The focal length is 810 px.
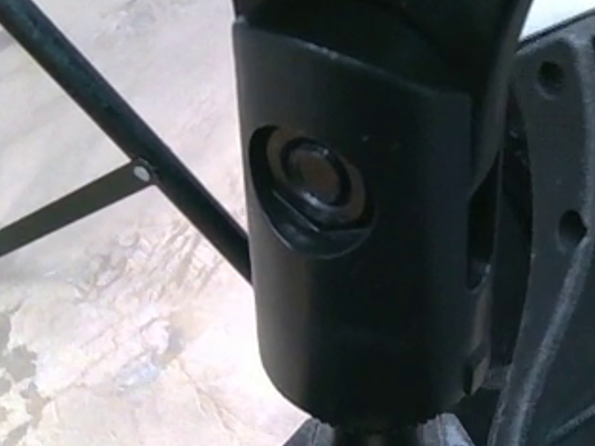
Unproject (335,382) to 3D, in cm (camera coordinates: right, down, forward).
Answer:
(0.4, 1.7, 8.8)

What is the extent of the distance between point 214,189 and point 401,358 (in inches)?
15.65

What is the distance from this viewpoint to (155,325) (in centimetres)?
40.8

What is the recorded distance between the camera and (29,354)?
0.399 meters

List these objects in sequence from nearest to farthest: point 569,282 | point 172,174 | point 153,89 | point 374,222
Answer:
point 374,222 → point 569,282 → point 172,174 → point 153,89

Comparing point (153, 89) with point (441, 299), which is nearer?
point (441, 299)

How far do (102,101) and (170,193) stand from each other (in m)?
0.039

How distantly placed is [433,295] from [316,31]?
0.029 meters

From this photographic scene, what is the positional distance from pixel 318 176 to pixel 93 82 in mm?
235

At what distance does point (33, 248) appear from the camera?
1.470ft

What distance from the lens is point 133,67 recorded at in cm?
56.5

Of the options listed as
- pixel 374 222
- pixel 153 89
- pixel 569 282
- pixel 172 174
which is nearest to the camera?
pixel 374 222

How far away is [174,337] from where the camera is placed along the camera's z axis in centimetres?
40.3

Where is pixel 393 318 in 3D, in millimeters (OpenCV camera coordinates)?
(10, 10, 83)

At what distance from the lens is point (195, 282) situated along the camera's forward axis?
0.428 metres

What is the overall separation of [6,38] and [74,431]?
0.323 metres

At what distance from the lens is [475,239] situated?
0.268 ft

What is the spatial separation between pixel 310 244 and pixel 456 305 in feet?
0.058

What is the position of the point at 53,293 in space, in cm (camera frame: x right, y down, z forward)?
(-11.9, 3.6, 42.6)

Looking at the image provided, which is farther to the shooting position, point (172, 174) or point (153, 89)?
point (153, 89)

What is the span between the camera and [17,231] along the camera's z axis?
0.367 meters

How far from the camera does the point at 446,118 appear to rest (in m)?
0.074
